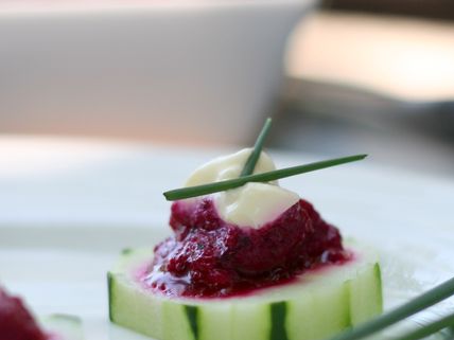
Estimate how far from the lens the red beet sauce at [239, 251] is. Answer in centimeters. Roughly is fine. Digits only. 24
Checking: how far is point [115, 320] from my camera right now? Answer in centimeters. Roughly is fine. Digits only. 25
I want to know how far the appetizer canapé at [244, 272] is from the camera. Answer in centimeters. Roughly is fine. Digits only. 24
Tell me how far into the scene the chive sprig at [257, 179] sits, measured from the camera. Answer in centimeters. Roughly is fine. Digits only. 24
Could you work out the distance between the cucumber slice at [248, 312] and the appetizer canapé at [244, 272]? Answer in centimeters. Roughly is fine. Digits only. 1
